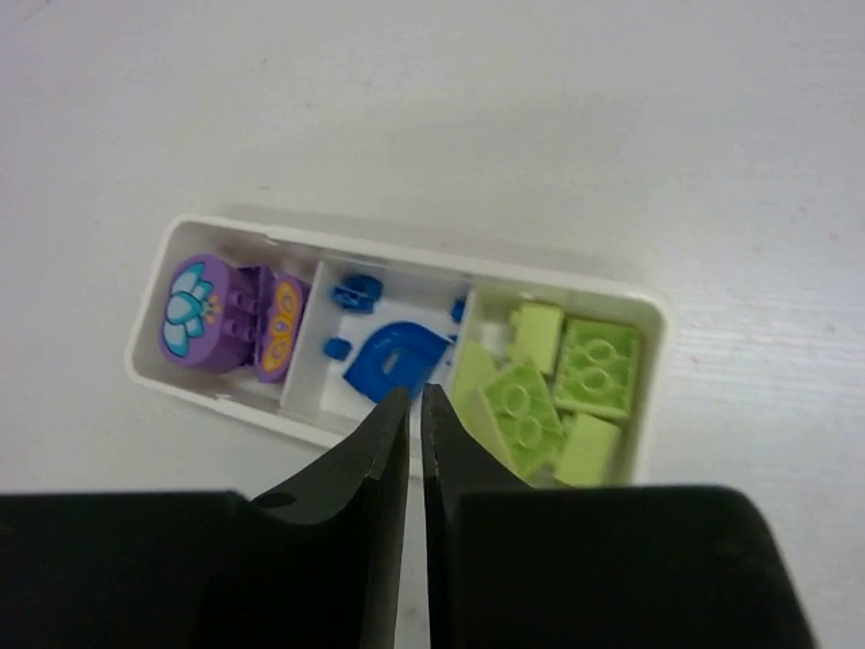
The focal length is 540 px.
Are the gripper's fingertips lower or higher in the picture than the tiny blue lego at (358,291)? In the picture, the gripper's fingertips appear lower than the tiny blue lego at (358,291).
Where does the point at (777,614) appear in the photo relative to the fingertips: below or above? In the photo, the point at (777,614) is below the fingertips.
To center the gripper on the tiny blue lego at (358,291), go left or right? Hmm, left.
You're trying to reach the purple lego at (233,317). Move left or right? left
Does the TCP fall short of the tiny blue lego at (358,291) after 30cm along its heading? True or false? false
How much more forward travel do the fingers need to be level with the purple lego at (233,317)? Around 11.1cm forward.
